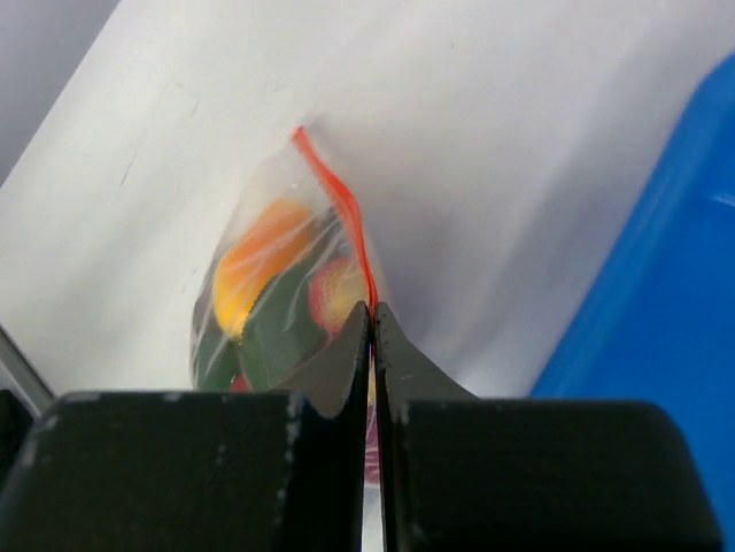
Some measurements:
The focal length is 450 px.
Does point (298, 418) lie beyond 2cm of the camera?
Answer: yes
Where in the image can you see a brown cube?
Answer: no brown cube in view
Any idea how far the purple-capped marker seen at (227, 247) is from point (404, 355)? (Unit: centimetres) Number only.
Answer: not in view
